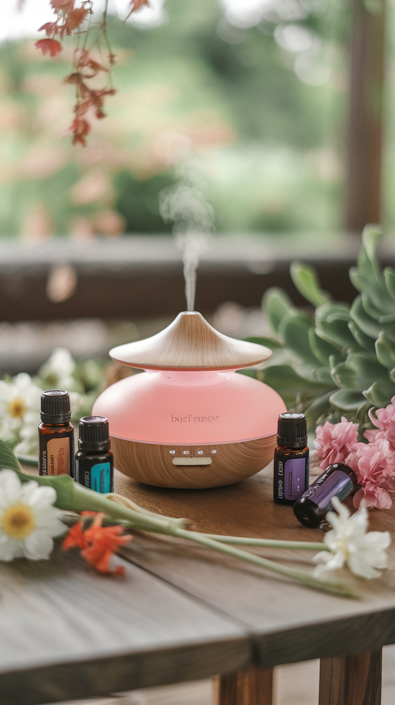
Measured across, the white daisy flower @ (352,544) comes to 56 mm.
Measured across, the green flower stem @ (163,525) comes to 9 mm.
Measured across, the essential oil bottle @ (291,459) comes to 27 mm.
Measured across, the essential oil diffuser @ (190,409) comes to 140 mm.
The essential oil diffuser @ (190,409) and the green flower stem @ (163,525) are 126 mm apart.
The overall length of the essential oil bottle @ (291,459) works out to 72 mm.
